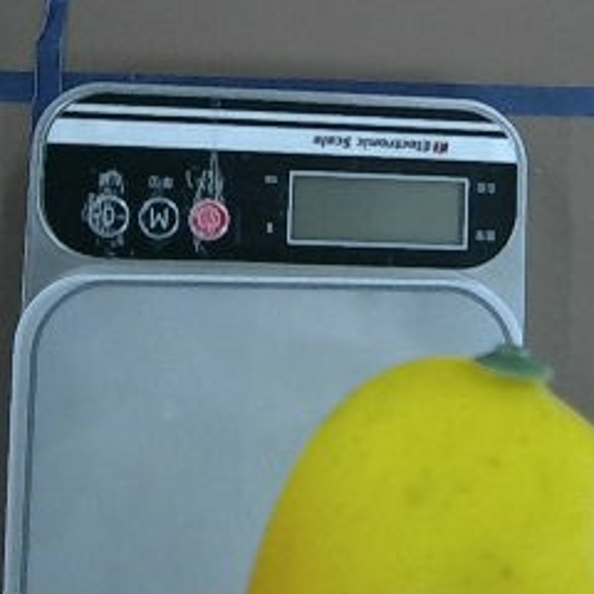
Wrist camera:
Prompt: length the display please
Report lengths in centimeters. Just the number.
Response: 5.3

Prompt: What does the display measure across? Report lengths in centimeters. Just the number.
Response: 2.1

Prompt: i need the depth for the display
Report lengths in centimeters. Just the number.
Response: 34.6

